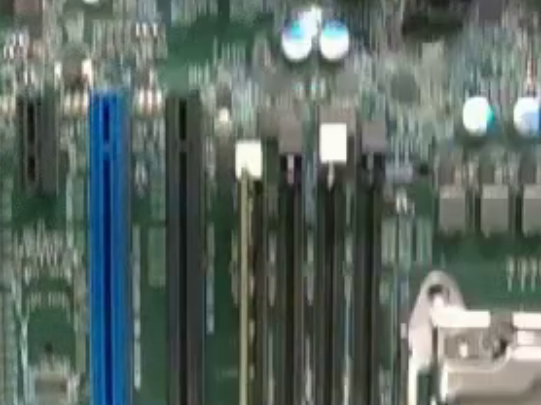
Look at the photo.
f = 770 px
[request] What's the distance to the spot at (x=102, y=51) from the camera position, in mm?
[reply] 212 mm
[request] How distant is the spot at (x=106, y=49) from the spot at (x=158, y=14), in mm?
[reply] 17 mm
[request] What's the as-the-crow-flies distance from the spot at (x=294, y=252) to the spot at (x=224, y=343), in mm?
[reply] 31 mm
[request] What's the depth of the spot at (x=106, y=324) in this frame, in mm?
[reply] 201 mm
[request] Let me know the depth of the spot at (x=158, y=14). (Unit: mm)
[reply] 212 mm
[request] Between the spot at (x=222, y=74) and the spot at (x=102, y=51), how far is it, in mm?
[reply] 34 mm
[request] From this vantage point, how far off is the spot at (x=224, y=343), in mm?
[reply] 207 mm
